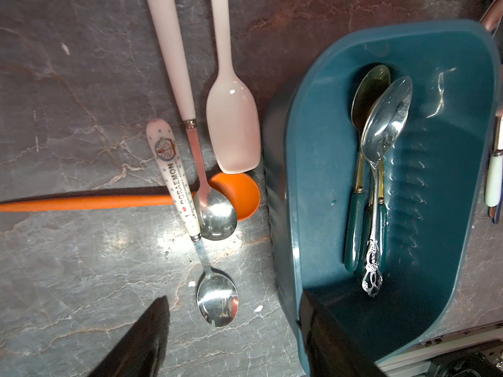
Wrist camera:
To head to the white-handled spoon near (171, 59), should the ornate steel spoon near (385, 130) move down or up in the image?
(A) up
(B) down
A
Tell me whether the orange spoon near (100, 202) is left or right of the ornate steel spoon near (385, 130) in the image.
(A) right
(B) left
B
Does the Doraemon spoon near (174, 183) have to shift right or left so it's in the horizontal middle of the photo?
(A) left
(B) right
B
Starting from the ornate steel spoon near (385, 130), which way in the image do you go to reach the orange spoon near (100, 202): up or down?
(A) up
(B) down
B
